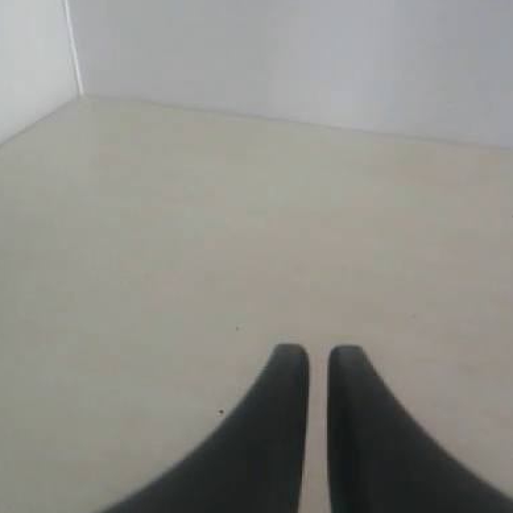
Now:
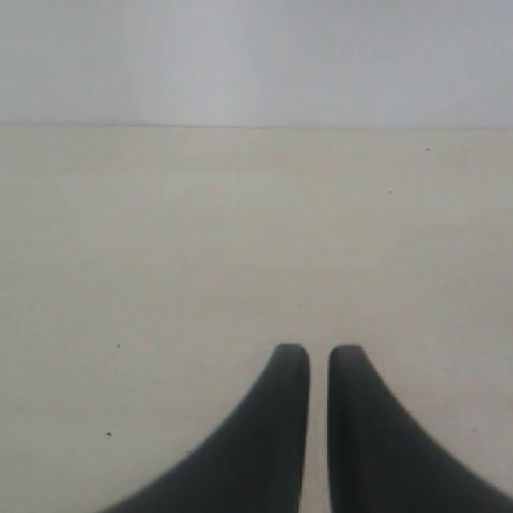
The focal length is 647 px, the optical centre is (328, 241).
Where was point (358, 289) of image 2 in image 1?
[470, 309]
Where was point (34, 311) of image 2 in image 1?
[160, 283]
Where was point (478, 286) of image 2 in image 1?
out of view
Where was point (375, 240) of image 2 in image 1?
[492, 262]
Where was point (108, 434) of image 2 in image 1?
[218, 411]
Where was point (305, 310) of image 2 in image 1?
[415, 322]
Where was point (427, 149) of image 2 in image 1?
out of view
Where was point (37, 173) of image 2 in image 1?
[172, 152]
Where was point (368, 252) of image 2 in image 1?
[484, 274]
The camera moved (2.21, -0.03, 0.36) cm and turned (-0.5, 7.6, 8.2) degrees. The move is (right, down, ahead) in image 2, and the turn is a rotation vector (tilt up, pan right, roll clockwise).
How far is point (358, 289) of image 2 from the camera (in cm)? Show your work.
Match in image 1: (470, 309)
Lens distortion: small
Corrected for the turn = (470, 309) rotated by (0.5, -7.6, -8.2) degrees = (390, 288)
Disparity in x = 390 − 358 = 32 px
Pixels from centre = 390 − 328 = 62 px
Depth = (focal length × move right − pixels from centre × move ahead) / disparity = (647 × 2.21 − 62 × 0.36) / 32 = (1429.87 − 22.32) / 32 = 1407.55 / 32 = 44.0 cm
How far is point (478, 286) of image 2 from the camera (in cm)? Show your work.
Match in image 1: out of view, so can't triangulate
Depth ≈ 44.3 cm
